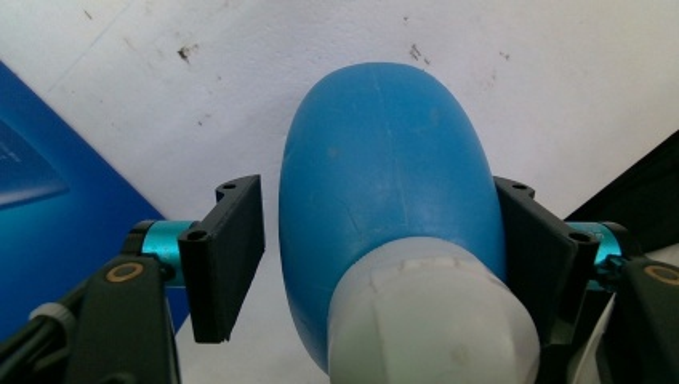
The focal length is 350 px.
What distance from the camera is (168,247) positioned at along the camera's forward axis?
0.080 m

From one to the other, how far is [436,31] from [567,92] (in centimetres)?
9.9

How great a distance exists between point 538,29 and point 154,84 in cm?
24.7

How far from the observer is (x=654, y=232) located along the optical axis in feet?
1.196

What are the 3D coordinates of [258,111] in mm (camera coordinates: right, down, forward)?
(-53, -52, 225)

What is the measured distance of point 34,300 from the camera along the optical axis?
0.461ft

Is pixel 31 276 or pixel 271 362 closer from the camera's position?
pixel 31 276

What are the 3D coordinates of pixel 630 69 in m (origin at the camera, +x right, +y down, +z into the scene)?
(0.194, -0.082, 0.231)

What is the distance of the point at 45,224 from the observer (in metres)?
0.161

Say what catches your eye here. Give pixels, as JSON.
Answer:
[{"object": "bottle", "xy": [385, 178]}]

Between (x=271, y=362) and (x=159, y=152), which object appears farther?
(x=271, y=362)

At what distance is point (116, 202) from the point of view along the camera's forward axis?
0.209m

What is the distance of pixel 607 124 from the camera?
0.783 ft

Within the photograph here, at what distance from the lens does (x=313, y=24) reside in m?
0.214

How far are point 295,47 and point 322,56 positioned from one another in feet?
0.059

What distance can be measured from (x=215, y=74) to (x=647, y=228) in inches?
17.51

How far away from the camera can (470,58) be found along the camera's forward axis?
0.734 feet

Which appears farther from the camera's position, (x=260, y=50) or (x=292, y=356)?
(x=292, y=356)
